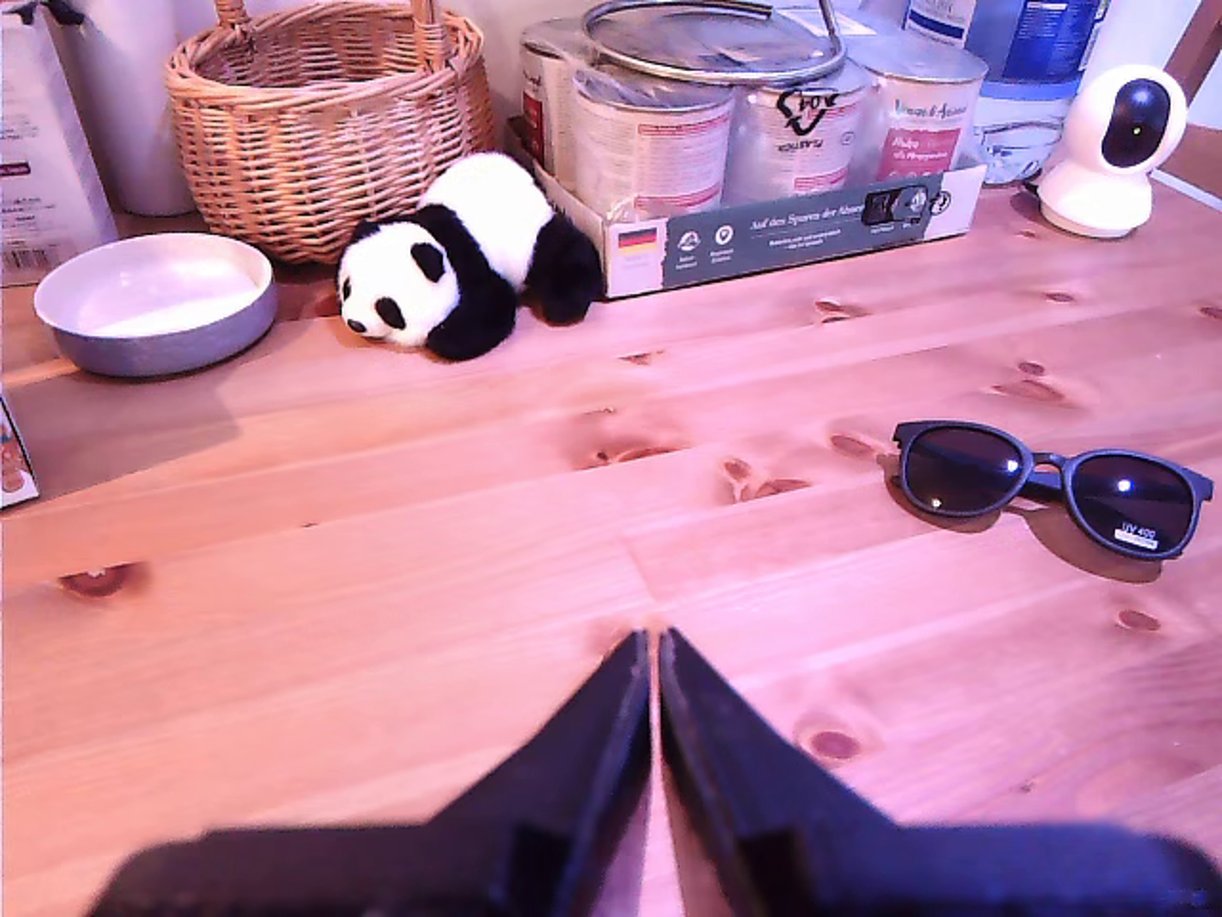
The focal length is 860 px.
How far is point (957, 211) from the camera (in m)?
0.652
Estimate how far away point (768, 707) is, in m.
0.333
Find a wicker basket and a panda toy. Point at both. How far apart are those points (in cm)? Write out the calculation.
Wicker basket: at (319, 113), depth ≈ 49.3 cm
Panda toy: at (434, 277), depth ≈ 48.6 cm
Difference in the image plane ≈ 11.5 cm
Depth difference = 49.3 - 48.6 = 0.7 cm
Distance = √(difference in the image plane² + depth difference²) = √(11.5² + 0.7²) = 11.5 cm
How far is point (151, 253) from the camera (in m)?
0.533
